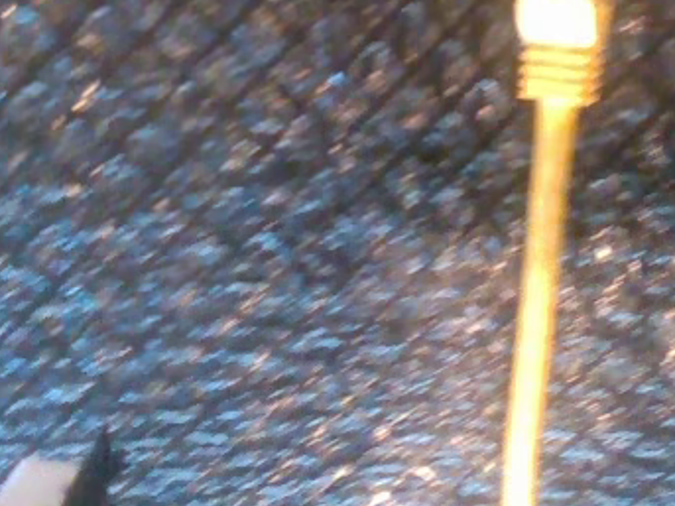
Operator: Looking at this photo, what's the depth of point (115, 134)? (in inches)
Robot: Approximately 8.1in.
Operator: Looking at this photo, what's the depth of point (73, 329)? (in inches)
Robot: Approximately 8.7in.
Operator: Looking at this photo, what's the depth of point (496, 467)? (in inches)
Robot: Approximately 9.0in.
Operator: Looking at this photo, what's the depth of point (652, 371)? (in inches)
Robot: Approximately 8.6in.
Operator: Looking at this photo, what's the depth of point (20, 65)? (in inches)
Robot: Approximately 8.0in.
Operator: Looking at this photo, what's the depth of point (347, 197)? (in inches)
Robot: Approximately 8.2in.
